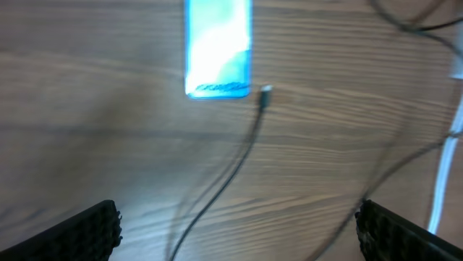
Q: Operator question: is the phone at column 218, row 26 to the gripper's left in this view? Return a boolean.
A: true
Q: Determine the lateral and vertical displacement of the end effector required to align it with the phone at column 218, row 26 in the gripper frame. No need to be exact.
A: 2 cm to the left, then 6 cm up
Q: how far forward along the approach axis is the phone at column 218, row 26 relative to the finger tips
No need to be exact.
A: 22 cm
